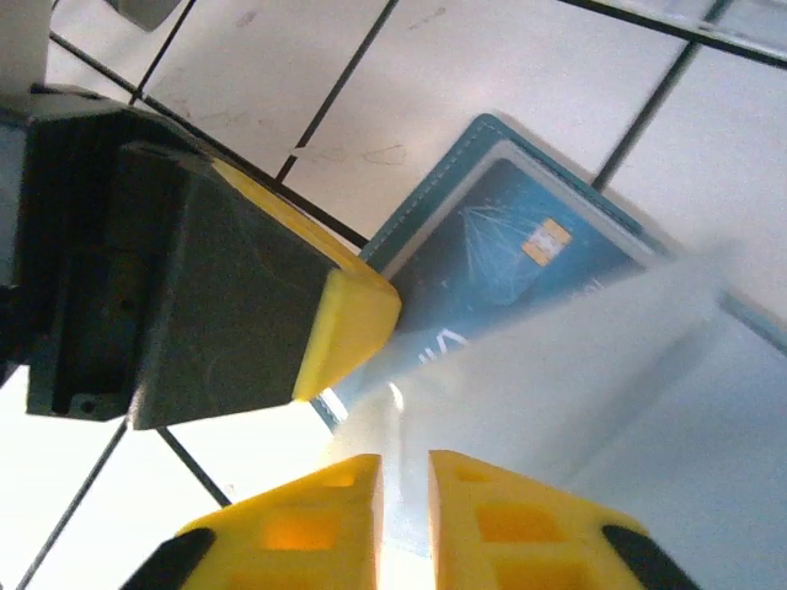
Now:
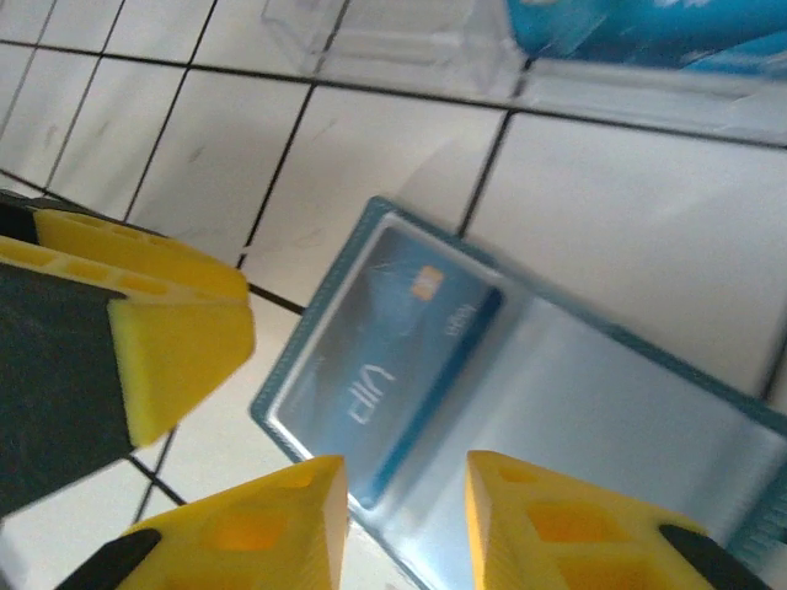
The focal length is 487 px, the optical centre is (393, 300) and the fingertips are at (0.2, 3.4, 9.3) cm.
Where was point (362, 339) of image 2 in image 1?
[443, 298]
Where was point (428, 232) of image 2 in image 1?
[558, 176]
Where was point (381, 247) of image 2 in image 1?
[488, 183]
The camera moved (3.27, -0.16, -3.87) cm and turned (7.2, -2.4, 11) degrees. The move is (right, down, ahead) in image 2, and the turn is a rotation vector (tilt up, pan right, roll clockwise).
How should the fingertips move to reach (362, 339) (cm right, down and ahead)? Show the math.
Match in image 1: (443, 298)
Lens distortion: small
With the camera's turn undone = (443, 298) rotated by (-7.2, 2.4, -11) degrees = (469, 348)
Disparity in x = 469 - 362 = 107 px
Pixels from centre = 469 - 393 = 76 px
Depth = (focal length * move right - pixels from centre * move ahead) / disparity = (487 * 3.27 - 76 * (-3.87)) / 107 = (1592.49 - (-294.12)) / 107 = 1886.61 / 107 = 17.6 cm
Right of the camera = (x - centre x) * depth / focal length = (362 - 393) * 17.6 / 487 = -1.1 cm
Down from the camera = (y - centre y) * depth / focal length = (339 - 300) * 17.6 / 487 = 1.4 cm
From the fingertips = (right, down, depth) - fingertips = (-1.1, 1.4, 17.6) - (0.2, 3.4, 9.3) = (-1.3, -2.0, 8.3) cm
Between the fingers? no
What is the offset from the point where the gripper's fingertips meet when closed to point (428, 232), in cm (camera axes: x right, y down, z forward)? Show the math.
Match in image 1: (558, 176)
Lens distortion: small
With the camera's turn undone = (558, 176) rotated by (-7.2, 2.4, -11) degrees = (555, 207)
Disparity in x = 555 - 428 = 127 px
Pixels from centre = 555 - 393 = 162 px
Depth = (focal length * move right - pixels from centre * move ahead) / disparity = (487 * 3.27 - 162 * (-3.87)) / 127 = (1592.49 - (-626.94)) / 127 = 2219.43 / 127 = 17.5 cm
Right of the camera = (x - centre x) * depth / focal length = (428 - 393) * 17.5 / 487 = 1.3 cm
Down from the camera = (y - centre y) * depth / focal length = (232 - 300) * 17.5 / 487 = -2.4 cm
From the fingertips = (right, down, depth) - fingertips = (1.3, -2.4, 17.5) - (0.2, 3.4, 9.3) = (1.1, -5.8, 8.2) cm
Between the fingers? no
